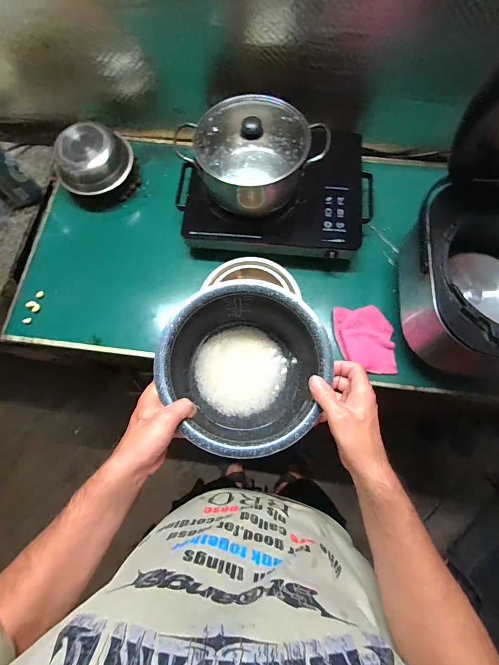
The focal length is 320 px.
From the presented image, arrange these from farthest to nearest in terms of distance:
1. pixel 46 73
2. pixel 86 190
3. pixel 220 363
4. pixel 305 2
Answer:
pixel 46 73
pixel 86 190
pixel 305 2
pixel 220 363

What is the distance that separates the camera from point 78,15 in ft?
2.642

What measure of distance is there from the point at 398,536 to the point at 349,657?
0.154 m

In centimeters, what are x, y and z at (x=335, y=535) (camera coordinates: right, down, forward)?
(12.4, 29.3, 46.3)

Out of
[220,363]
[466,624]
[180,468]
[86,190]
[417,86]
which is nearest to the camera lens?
[466,624]

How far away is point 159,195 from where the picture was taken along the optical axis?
3.002 ft

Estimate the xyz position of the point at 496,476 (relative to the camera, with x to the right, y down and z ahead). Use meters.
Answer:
(1.076, 0.628, 1.399)

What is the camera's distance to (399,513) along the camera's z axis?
0.340 m

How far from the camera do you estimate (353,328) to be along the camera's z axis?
0.672 metres

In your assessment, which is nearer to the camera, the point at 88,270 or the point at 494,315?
the point at 494,315

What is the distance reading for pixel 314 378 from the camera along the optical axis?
0.398m

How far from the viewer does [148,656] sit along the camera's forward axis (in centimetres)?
20.4

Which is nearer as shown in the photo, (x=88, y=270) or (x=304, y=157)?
(x=304, y=157)

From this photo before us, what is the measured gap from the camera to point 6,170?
741mm

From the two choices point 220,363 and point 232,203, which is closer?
point 220,363

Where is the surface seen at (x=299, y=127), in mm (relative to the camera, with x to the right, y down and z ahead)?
(98, -401, 629)

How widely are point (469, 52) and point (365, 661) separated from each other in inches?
35.76

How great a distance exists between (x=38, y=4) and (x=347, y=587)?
4.252 feet

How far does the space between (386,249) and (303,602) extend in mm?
711

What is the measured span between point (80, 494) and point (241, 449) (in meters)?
0.183

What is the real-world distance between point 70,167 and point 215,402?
668mm

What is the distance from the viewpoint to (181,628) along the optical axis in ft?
0.737

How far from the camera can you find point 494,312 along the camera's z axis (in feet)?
2.061
